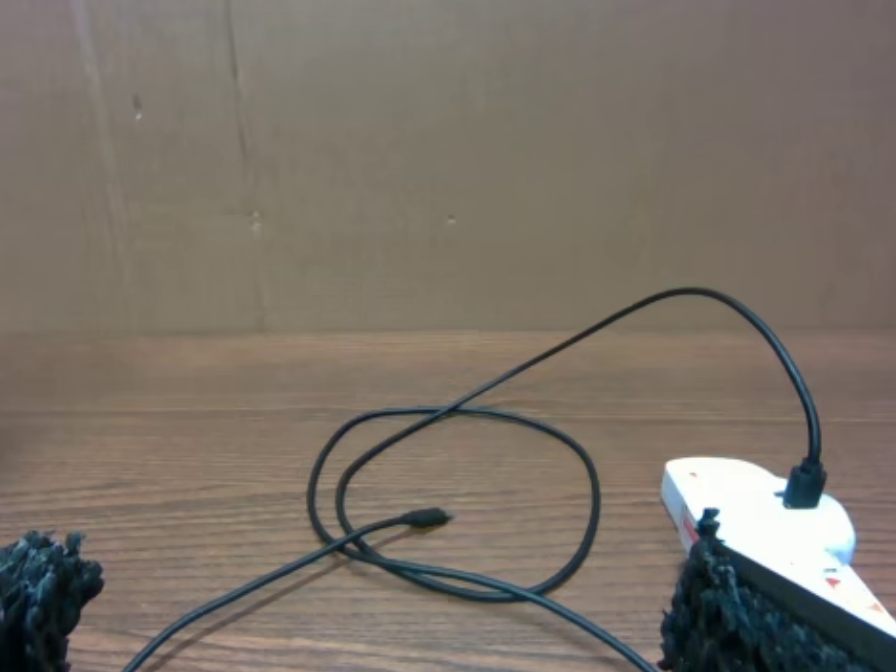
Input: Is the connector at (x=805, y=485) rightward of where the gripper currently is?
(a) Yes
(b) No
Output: a
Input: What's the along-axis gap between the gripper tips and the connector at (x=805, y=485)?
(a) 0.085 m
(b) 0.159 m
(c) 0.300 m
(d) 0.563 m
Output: b
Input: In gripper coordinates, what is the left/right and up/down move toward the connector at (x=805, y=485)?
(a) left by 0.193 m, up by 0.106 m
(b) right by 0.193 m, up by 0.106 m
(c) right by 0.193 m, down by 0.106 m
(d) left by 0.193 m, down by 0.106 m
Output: c
